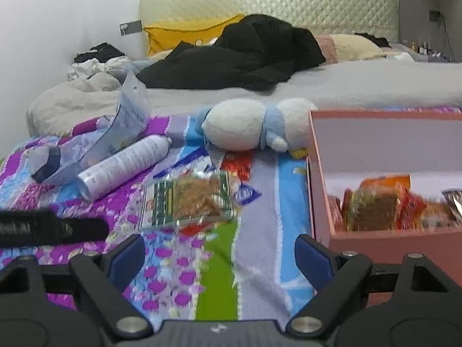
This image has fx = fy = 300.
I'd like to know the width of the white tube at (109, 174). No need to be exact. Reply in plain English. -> Maybe 54 millimeters.
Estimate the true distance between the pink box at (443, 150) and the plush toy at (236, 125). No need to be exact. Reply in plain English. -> Estimated: 392 millimeters.
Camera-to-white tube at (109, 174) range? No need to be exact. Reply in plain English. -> I'd say 514 millimeters.
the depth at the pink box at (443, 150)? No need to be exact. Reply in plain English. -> Roughly 423 millimeters from the viewpoint.
